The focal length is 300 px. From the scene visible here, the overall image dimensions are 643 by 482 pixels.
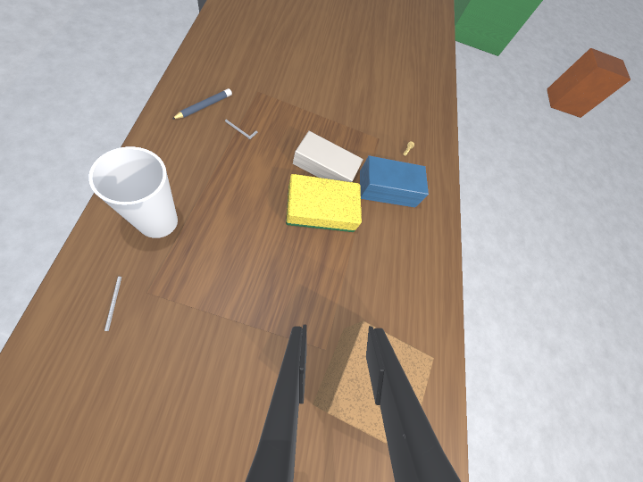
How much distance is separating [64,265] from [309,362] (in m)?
0.305

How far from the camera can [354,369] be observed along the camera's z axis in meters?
0.298

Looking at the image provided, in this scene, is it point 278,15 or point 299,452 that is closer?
point 299,452

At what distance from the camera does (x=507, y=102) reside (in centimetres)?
201.7

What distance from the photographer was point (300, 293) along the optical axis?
390 mm

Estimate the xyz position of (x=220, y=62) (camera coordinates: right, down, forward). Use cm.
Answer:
(-17.4, -30.7, 51.6)

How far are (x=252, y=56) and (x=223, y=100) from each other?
0.120m

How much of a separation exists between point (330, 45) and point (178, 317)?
569mm

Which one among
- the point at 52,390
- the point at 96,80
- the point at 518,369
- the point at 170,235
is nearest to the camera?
the point at 52,390

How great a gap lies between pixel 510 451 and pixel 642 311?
1.124 m

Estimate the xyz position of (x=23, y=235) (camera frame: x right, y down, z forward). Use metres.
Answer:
(-1.066, -0.021, 1.077)

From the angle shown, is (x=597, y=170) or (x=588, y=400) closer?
(x=588, y=400)

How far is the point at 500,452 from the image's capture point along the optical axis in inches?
45.09

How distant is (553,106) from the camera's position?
2089mm

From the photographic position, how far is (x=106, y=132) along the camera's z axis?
129.9 cm

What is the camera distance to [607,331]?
147.2 cm

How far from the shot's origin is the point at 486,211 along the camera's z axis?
5.246ft
